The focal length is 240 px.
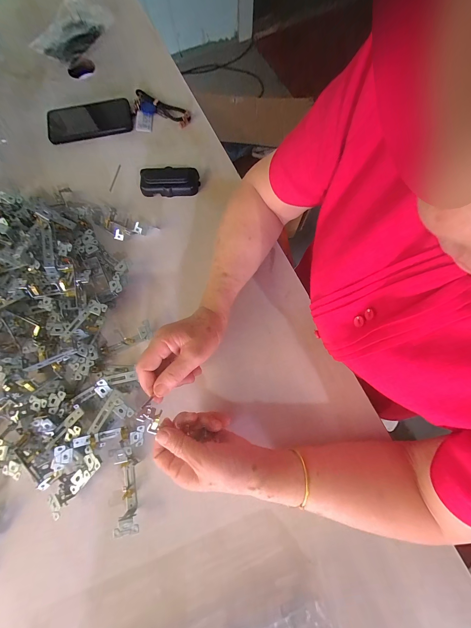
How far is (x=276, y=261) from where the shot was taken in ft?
1.370

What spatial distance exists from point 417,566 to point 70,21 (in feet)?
3.793

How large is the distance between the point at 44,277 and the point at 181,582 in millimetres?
480

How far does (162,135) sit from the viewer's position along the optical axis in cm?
48.4

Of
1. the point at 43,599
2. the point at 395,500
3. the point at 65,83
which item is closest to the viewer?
the point at 395,500

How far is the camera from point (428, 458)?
0.972 feet

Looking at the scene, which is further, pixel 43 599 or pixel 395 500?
pixel 43 599

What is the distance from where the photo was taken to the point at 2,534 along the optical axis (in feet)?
1.098

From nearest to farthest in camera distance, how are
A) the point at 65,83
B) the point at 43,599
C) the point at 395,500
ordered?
the point at 395,500 → the point at 43,599 → the point at 65,83

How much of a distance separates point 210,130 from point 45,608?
812 millimetres

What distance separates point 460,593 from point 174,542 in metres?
0.380

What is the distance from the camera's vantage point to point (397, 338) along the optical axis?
22.5 centimetres

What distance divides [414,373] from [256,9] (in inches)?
108.10

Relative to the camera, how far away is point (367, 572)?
1.053 feet

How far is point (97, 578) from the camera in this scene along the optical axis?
32.3cm

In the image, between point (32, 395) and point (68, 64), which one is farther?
point (68, 64)

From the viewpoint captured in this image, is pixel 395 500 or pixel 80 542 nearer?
pixel 395 500

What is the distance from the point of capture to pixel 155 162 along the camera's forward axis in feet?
1.522

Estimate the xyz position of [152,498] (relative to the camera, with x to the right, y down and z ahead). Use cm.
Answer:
(-11.8, 26.3, 34.2)

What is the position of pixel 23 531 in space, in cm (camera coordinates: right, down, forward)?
(-29.6, 30.4, 33.5)

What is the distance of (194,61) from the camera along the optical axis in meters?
1.811

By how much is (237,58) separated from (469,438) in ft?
8.391

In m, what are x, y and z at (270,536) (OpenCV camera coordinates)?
(0.048, 0.306, 0.331)
